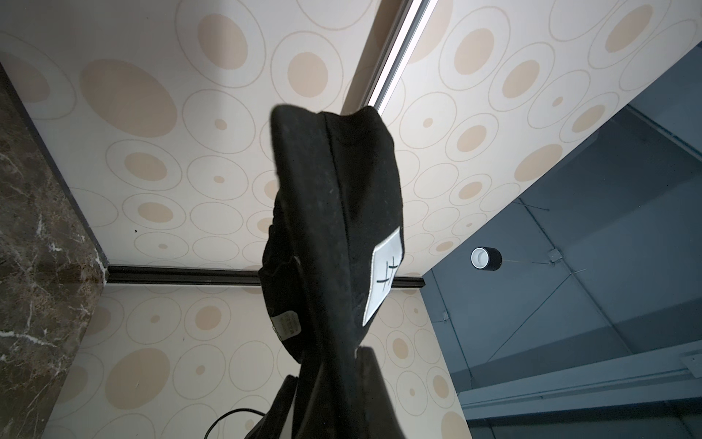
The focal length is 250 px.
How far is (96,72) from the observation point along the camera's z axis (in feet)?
1.020

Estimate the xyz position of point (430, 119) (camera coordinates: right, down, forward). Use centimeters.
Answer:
(15.0, -16.8, 44.6)

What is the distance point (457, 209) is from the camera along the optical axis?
66.6 cm

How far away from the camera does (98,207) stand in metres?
0.454

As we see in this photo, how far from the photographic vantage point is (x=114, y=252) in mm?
551

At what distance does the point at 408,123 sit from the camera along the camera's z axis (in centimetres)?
44.2

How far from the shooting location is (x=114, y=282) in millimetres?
579

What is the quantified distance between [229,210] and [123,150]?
195 millimetres

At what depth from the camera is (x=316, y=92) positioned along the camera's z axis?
38.1 cm

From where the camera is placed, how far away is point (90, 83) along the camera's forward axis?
1.042ft

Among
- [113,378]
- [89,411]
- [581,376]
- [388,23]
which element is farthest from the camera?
[581,376]

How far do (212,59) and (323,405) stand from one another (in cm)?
39.8

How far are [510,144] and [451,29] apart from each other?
0.957 ft

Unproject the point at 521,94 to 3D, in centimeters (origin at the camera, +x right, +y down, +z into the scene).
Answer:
(31.2, -20.9, 44.1)

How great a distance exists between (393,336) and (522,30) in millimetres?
774

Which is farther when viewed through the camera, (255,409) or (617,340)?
(617,340)

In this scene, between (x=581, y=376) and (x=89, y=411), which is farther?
(x=581, y=376)
